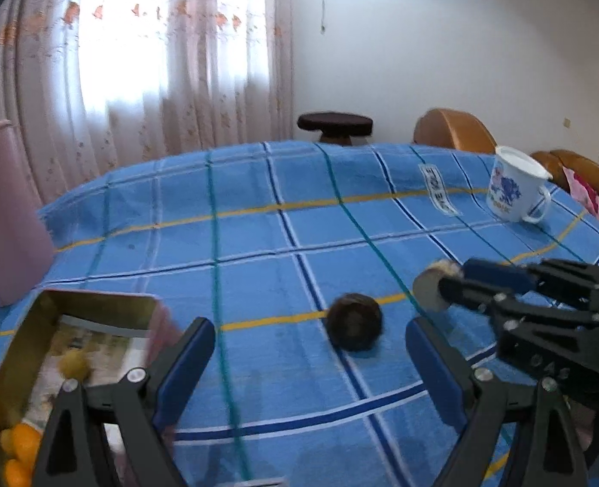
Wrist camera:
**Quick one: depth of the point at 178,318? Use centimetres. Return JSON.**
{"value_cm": 18.8}

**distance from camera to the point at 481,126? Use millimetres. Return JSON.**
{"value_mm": 1063}

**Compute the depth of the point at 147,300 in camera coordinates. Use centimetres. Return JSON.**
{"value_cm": 14.6}

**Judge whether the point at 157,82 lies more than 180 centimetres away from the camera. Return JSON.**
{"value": false}

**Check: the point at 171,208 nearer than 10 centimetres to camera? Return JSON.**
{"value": false}

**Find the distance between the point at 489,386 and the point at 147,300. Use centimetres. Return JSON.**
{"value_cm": 18.1}

